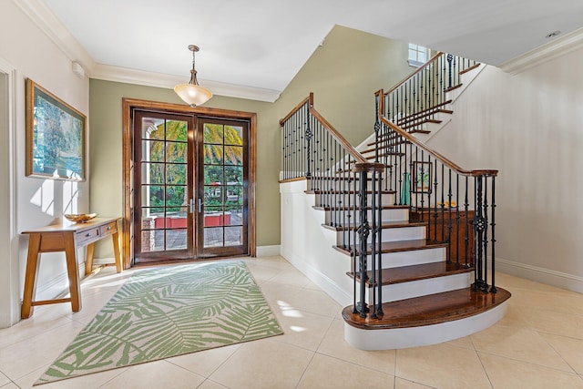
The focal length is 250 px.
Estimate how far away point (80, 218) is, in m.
2.814
